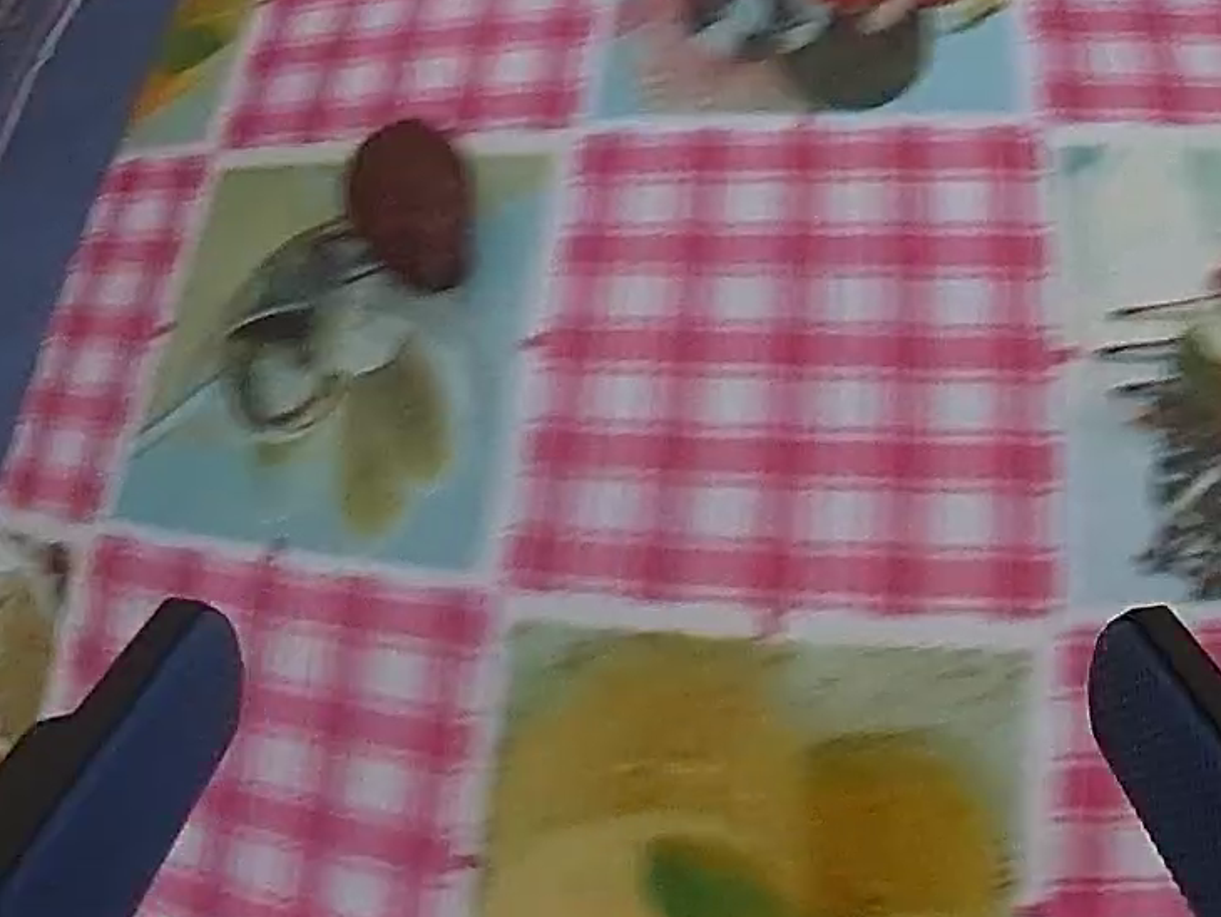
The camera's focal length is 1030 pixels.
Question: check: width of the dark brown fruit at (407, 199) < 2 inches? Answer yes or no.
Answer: yes

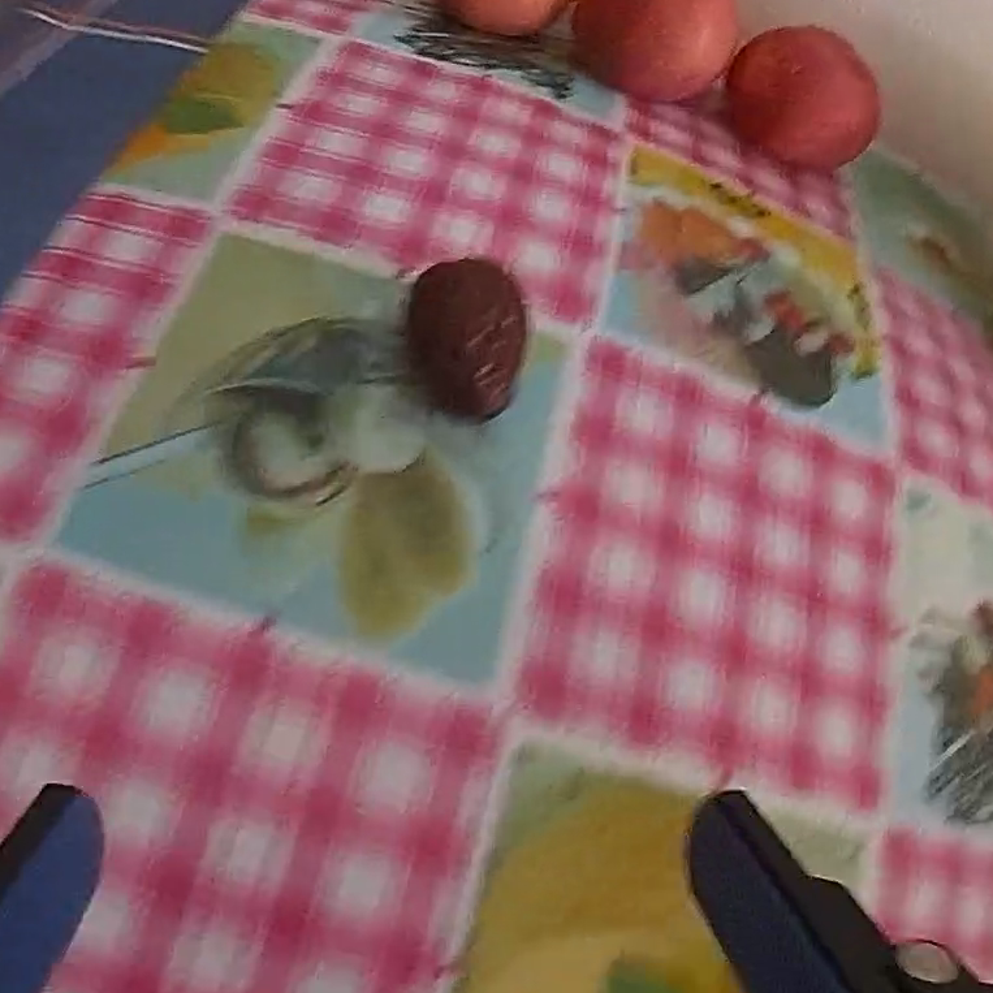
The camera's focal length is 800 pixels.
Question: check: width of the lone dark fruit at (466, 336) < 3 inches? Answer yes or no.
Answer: yes

